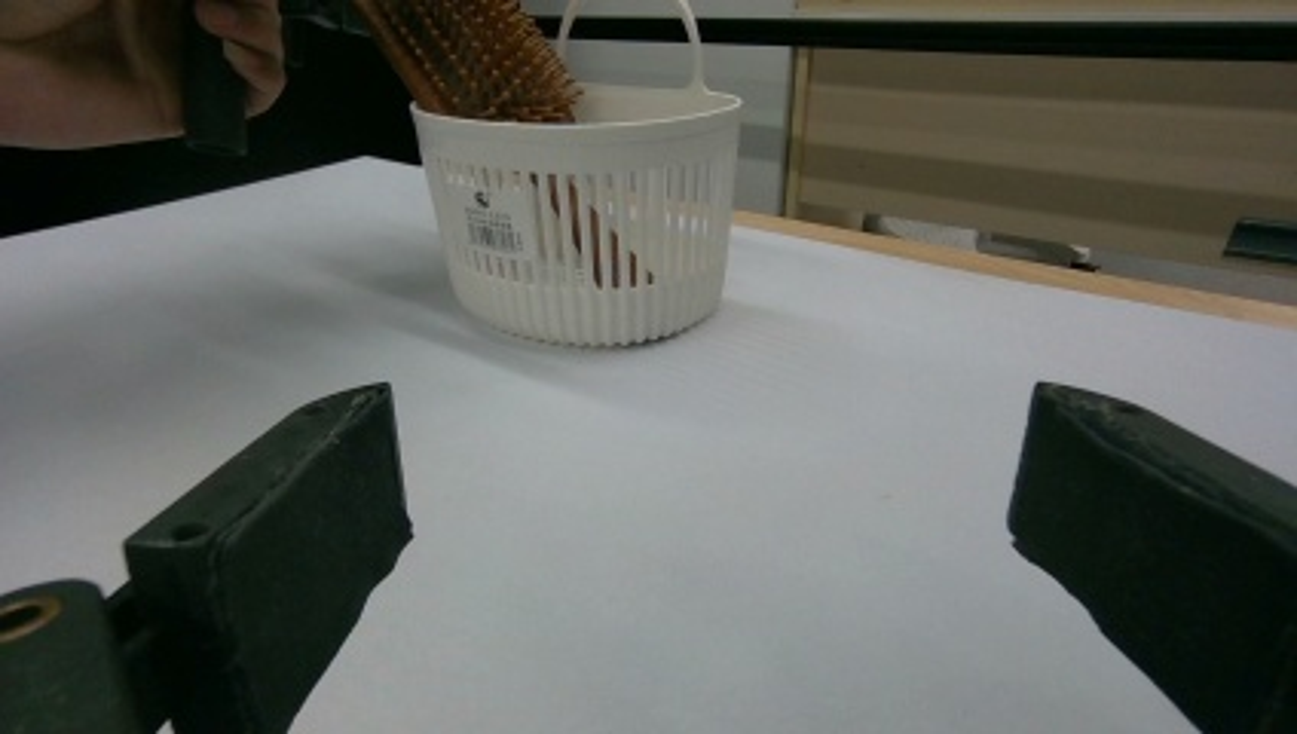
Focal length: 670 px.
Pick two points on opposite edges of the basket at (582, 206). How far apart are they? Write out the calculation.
Actual size ≈ 14.6 cm
Edge pixels: (448, 260), (734, 143)
Size in the image = √((734 − 448)² + (260 − 143)²) = 309 px
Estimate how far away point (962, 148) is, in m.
1.29
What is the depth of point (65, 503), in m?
0.22
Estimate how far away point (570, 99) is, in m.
0.35
